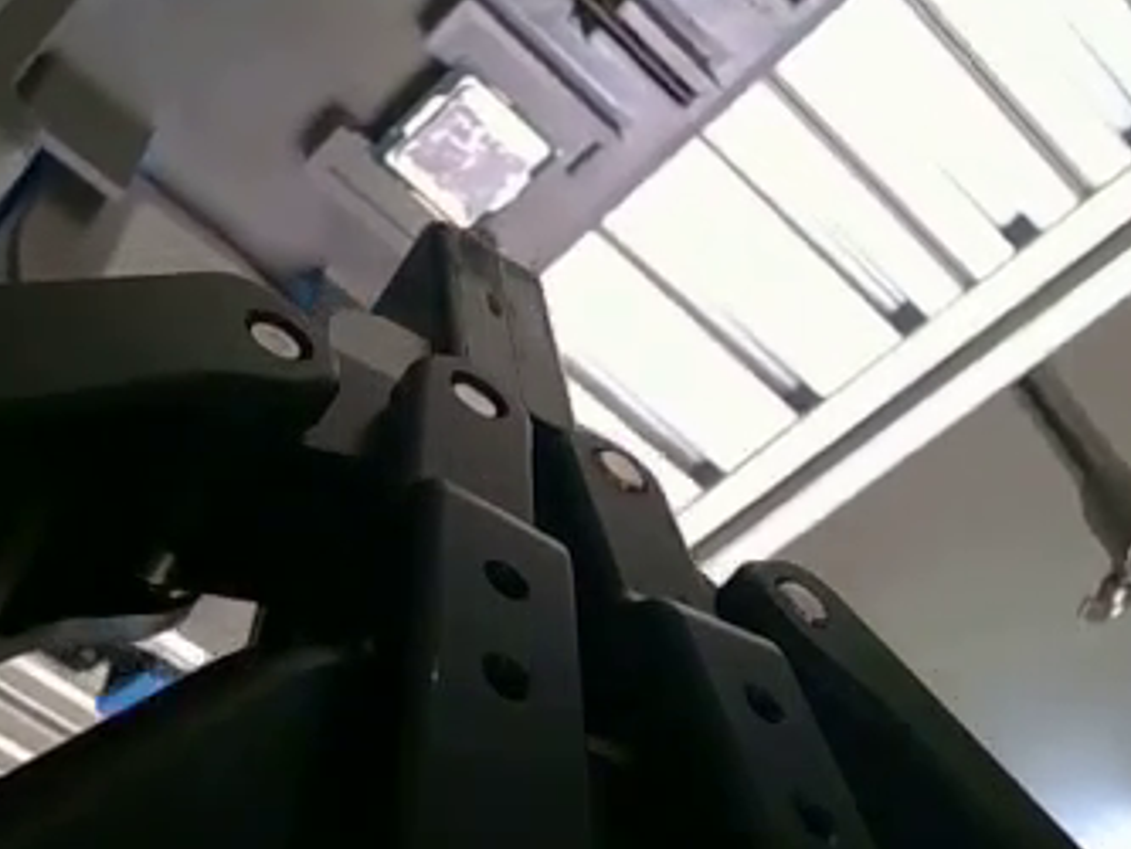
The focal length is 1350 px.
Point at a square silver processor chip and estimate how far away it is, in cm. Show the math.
Pixel: (463, 147)
Endpoints: (415, 105), (515, 197)
Span in pixels = sqrt((515 - 415)^2 + (197 - 105)^2) = 136 px
True span ≈ 3.6 cm
Distance = focal length * true span / span in pixels = 1350 * 3.6 / 136 = 35.7 cm
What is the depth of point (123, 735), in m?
0.075
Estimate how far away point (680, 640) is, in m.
0.094
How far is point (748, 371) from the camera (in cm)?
40.8
